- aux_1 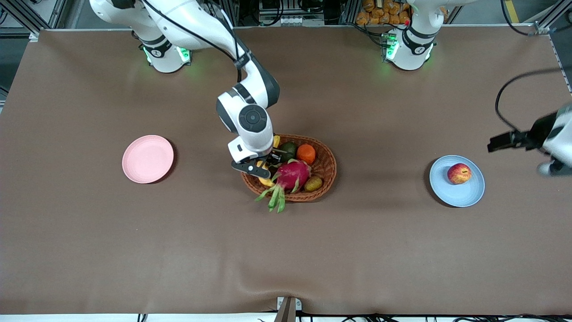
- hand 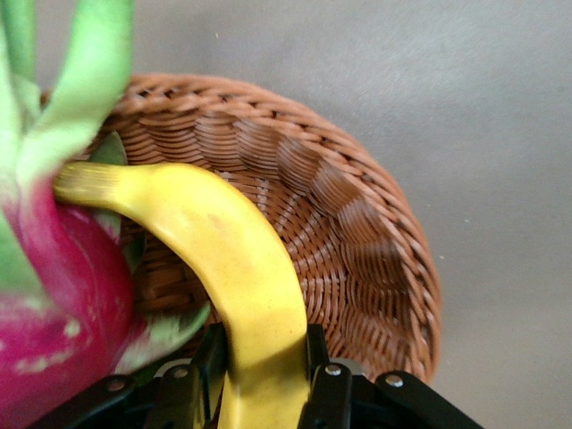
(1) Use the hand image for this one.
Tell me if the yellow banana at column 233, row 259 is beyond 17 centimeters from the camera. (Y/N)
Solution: N
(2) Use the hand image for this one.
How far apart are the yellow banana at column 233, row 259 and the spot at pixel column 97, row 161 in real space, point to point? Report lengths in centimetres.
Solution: About 7.7 centimeters, straight-line.
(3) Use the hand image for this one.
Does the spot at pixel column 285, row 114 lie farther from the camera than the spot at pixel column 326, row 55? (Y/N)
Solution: N
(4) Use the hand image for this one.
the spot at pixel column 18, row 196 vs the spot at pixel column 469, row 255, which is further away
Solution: I'd go with the spot at pixel column 469, row 255.
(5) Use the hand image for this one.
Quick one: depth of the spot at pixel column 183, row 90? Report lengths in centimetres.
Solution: That's 14.5 centimeters.
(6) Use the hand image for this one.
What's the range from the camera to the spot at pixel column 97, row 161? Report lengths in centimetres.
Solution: Roughly 15.1 centimeters.
